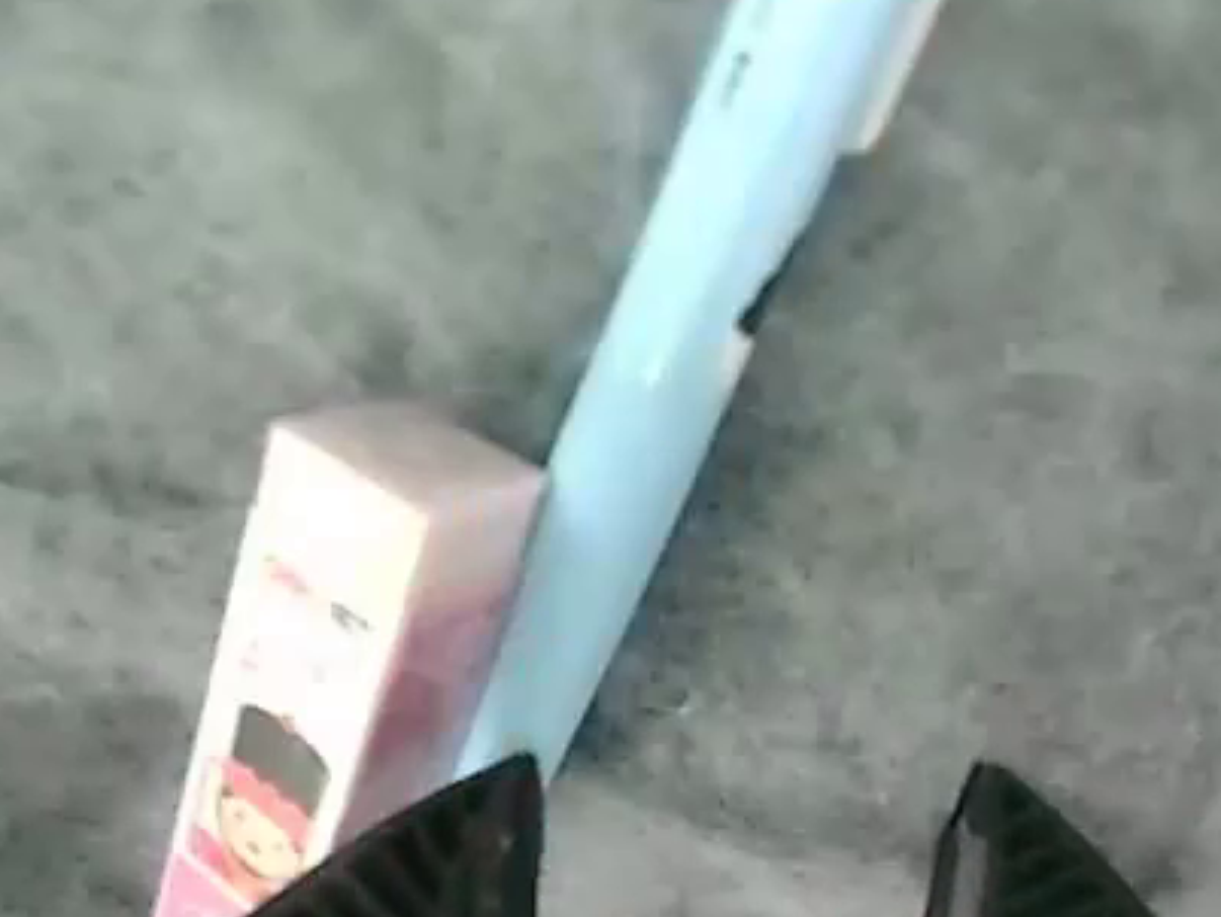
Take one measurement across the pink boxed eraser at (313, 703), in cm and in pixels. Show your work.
True size ≈ 2.1 cm
Edge pixels: (211, 678), (453, 737)
Apparent size = √((453 − 211)² + (737 − 678)²) = 249 px
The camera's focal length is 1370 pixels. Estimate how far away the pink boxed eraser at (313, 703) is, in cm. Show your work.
Distance = focal length × true size ÷ apparent size = 1370 × 2.1 ÷ 249 = 11.6 cm
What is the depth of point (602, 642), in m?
0.12
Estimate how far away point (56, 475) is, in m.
0.11
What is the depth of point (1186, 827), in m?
0.13
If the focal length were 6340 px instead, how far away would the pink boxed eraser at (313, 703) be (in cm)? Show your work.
Distance = focal length × true size ÷ apparent size = 6340 × 2.1 ÷ 249 = 53.5 cm
